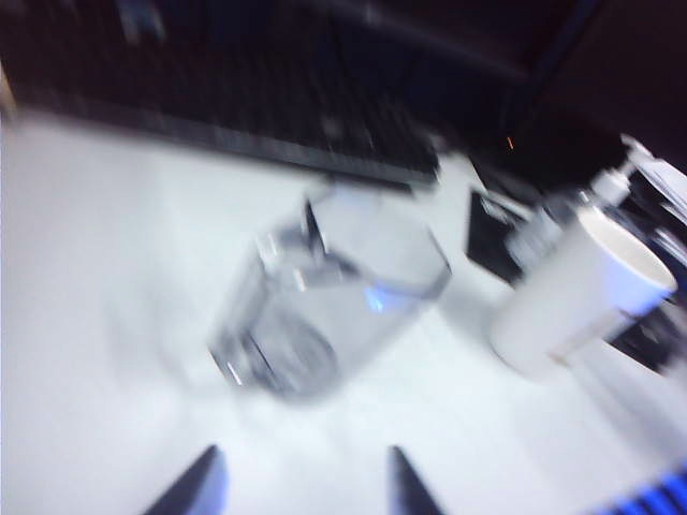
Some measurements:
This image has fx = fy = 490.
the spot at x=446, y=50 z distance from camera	22 inches
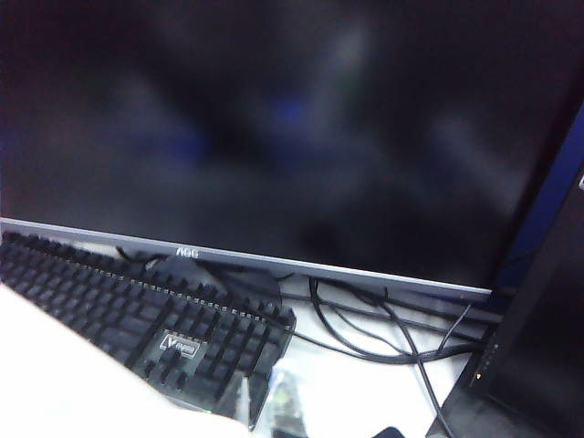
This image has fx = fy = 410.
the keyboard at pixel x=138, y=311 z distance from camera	19 inches
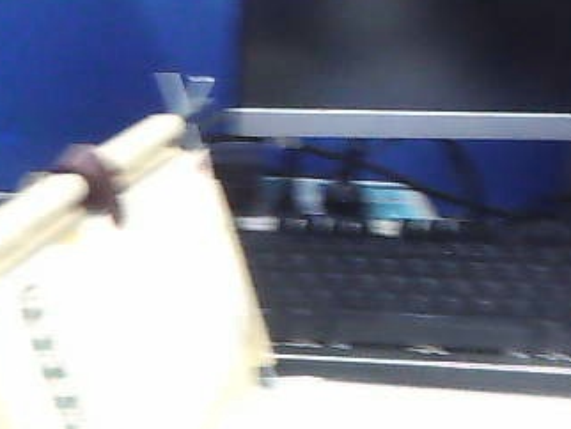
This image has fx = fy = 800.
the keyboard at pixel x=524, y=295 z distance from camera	19 inches
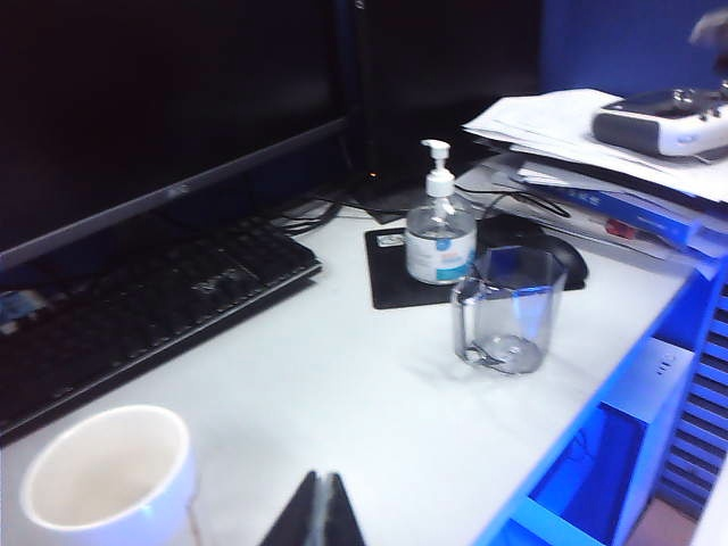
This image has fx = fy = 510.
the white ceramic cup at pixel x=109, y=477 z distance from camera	12 inches
